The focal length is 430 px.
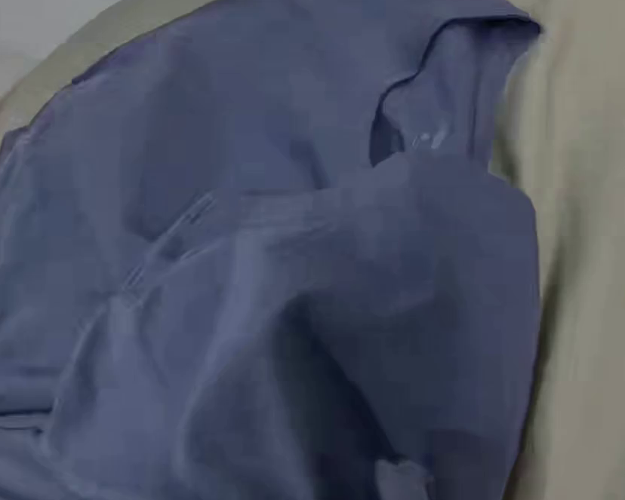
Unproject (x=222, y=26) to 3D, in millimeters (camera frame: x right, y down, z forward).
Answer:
(-85, -195, 347)

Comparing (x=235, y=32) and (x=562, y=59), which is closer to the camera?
(x=562, y=59)

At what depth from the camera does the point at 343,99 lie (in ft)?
0.80

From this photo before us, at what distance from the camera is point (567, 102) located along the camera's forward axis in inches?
6.66

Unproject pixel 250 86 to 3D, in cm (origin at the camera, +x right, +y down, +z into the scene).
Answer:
(-4.6, -11.3, 28.8)

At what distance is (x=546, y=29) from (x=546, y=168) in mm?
118

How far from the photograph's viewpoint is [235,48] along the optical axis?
12.56 inches

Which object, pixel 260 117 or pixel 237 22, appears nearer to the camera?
pixel 260 117

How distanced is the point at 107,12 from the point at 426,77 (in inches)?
38.98

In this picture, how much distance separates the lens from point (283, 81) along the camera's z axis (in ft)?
0.91

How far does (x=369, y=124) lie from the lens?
0.23 metres

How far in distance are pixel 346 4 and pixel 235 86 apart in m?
0.10

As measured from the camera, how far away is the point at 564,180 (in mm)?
152

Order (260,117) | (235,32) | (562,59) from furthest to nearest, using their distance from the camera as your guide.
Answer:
(235,32) → (260,117) → (562,59)

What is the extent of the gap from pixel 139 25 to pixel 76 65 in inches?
5.68

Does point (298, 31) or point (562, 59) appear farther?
point (298, 31)

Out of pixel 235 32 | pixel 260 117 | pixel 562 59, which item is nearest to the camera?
pixel 562 59

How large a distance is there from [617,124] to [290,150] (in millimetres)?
171

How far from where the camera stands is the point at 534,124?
172mm

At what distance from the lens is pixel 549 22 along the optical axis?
212mm

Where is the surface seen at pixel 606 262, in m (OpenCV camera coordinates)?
(0.104, 0.001, 0.129)

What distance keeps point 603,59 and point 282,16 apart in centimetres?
23.8

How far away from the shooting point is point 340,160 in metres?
0.23
